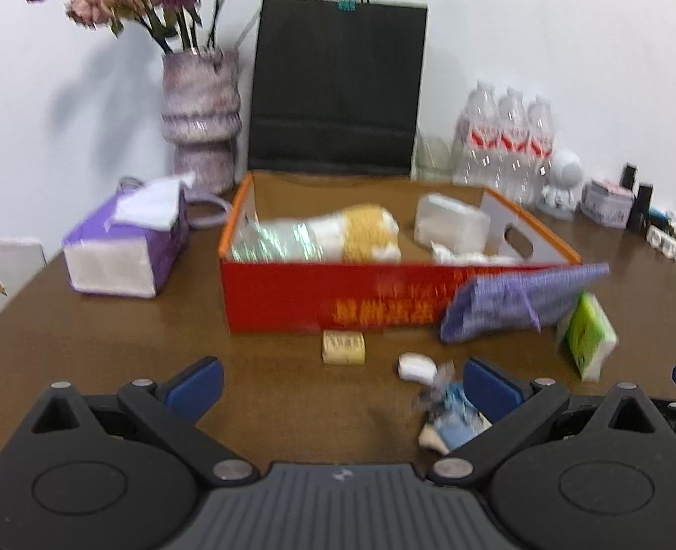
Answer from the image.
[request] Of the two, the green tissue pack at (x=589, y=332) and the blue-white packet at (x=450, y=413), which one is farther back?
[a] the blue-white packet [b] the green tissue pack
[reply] b
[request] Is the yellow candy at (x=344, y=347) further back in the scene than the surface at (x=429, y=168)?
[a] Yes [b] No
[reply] b
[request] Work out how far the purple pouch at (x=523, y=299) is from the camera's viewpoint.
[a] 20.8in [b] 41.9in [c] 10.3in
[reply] c
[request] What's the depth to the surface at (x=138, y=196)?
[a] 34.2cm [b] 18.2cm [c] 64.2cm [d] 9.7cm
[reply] a
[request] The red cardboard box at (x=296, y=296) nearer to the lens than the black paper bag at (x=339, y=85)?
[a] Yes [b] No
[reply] a
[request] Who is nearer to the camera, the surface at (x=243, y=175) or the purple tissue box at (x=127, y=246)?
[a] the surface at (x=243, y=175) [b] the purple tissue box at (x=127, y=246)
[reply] b
